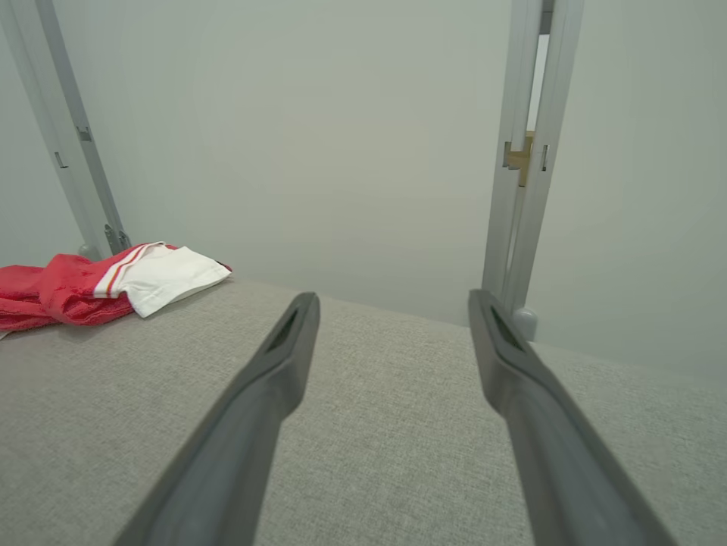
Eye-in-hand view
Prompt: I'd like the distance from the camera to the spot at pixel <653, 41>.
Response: about 0.401 m

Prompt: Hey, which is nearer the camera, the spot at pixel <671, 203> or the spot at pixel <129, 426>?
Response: the spot at pixel <129, 426>

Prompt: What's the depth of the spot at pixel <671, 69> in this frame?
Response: about 0.403 m

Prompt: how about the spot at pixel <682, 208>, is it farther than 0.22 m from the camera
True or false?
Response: true

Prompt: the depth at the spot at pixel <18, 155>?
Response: about 0.775 m

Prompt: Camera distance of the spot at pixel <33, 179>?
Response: about 0.804 m

